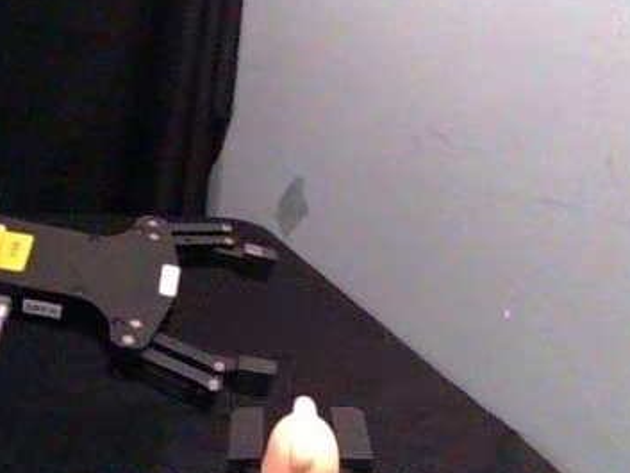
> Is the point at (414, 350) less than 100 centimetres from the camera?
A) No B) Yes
B)
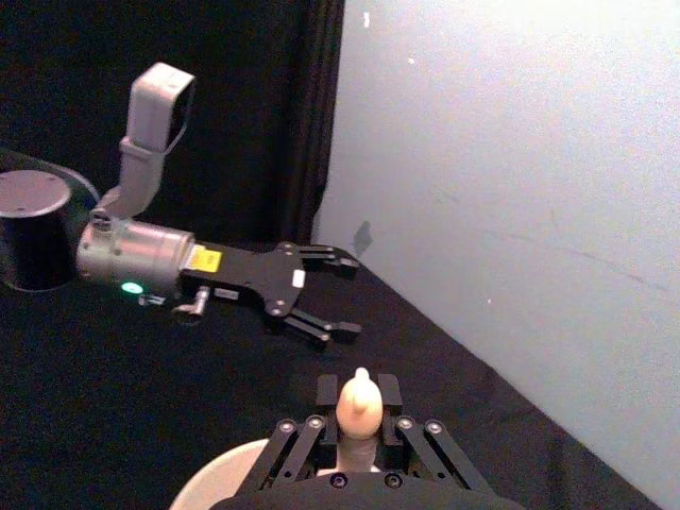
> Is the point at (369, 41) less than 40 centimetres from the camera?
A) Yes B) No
B)
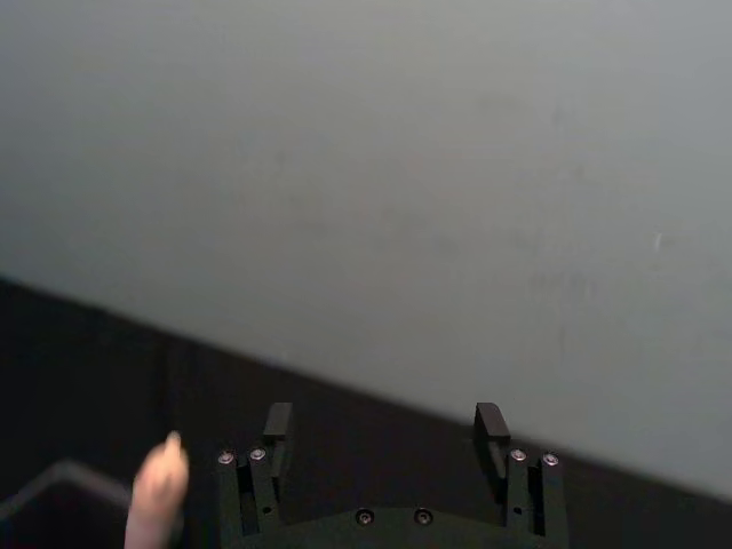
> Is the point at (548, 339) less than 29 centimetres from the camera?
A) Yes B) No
B)
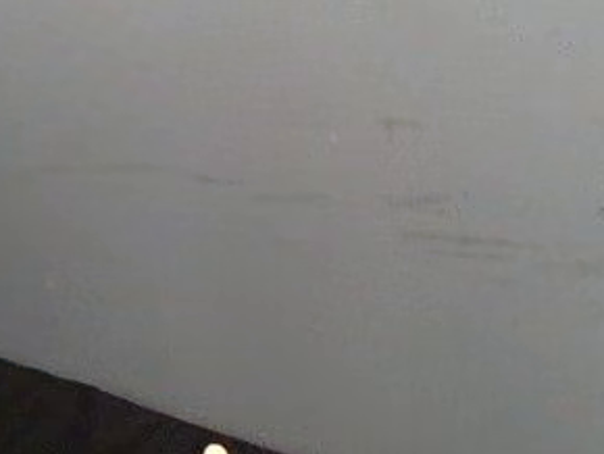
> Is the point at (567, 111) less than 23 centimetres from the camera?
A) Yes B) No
B)
